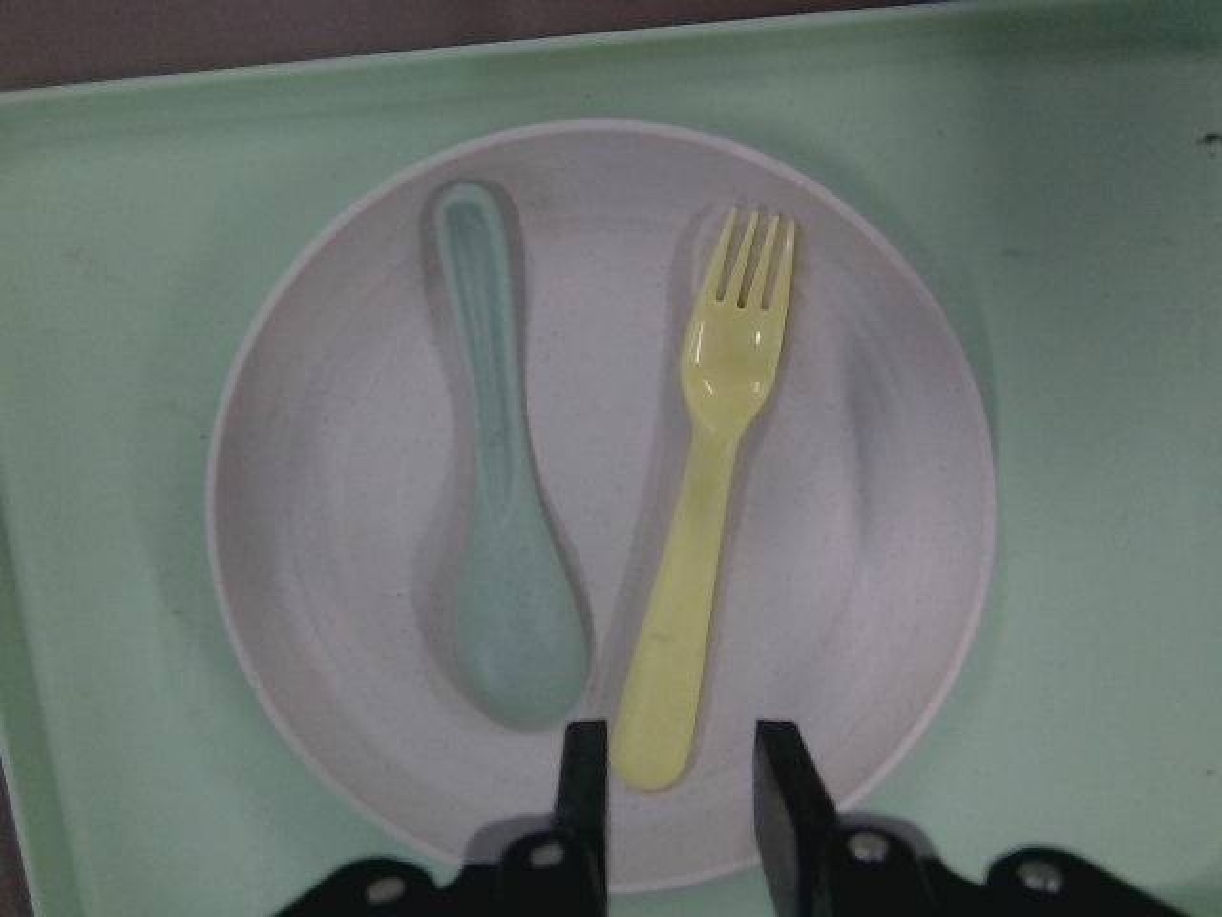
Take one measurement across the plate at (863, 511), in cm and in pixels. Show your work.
True span: about 19.5 cm
Edges: (216, 434), (989, 567)
Span in the image = sqrt((989 - 216)^2 + (567 - 434)^2) = 784 px
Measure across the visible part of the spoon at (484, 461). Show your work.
True span: about 14.3 cm
Edges: (435, 215), (537, 727)
Span in the image = sqrt((537 - 435)^2 + (727 - 215)^2) = 522 px
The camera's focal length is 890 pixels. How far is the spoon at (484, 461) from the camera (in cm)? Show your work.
Depth = focal length * true span / span in the image = 890 * 14.3 / 522 = 24.4 cm
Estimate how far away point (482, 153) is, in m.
0.21
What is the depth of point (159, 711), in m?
0.26
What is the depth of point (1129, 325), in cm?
24.4
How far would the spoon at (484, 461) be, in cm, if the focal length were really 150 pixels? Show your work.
Depth = focal length * true span / span in the image = 150 * 14.3 / 522 = 4.1 cm
